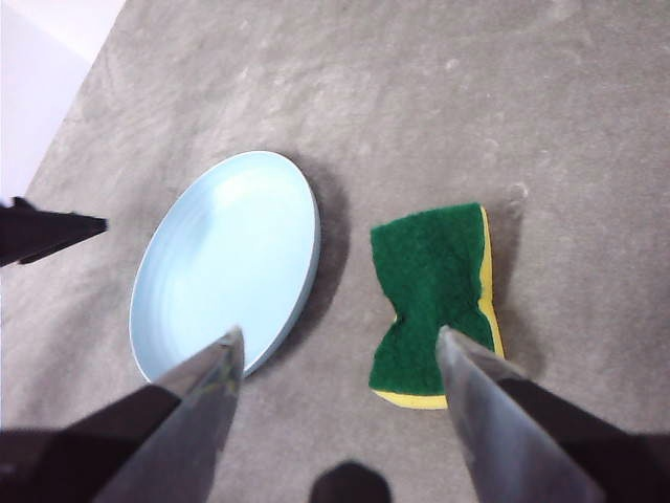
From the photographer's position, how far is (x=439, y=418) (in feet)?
0.84

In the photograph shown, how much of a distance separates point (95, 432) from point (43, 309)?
0.60m

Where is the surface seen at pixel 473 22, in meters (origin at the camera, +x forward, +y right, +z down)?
(0.348, 0.096, -0.167)

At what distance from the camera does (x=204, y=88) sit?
552 millimetres

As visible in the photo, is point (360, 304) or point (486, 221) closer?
point (486, 221)

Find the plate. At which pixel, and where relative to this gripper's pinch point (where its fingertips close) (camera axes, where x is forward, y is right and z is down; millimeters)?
(226,262), offset (268, -99, -15)

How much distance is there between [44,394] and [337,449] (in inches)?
15.12

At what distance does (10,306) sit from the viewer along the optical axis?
643mm

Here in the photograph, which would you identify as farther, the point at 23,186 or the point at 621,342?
the point at 23,186

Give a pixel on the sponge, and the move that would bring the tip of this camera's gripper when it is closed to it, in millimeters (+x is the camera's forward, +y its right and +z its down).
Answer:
(434, 293), offset (111, 48, -3)

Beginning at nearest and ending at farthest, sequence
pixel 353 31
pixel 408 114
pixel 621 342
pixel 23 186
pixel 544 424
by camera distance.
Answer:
pixel 544 424, pixel 621 342, pixel 408 114, pixel 353 31, pixel 23 186

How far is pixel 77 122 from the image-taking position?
0.77 m

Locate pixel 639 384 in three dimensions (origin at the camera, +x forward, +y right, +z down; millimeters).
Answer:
(211, 132, 60)

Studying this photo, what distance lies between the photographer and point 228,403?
0.389ft

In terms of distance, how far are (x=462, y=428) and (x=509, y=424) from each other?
26 millimetres

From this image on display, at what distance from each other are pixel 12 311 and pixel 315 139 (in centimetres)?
51.1

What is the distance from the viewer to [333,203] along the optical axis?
363 mm

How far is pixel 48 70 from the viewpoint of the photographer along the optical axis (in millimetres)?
790

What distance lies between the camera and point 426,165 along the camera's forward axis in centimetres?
32.4
